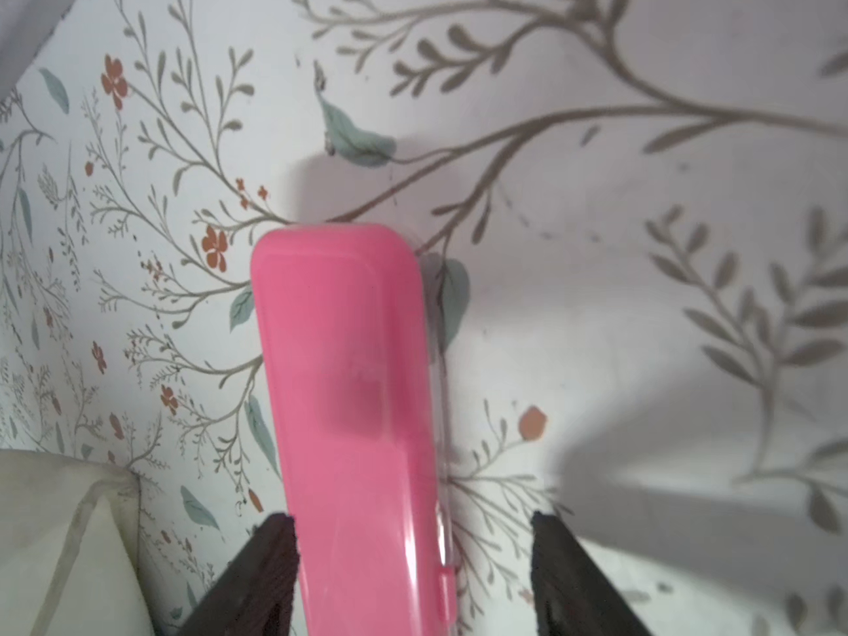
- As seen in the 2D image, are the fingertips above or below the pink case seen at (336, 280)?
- Below
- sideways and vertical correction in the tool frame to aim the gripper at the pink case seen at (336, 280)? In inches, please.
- Left: 0.7 inches; up: 1.8 inches
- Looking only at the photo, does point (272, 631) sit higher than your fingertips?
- No
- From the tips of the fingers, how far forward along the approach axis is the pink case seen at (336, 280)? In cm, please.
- Approximately 2.7 centimeters
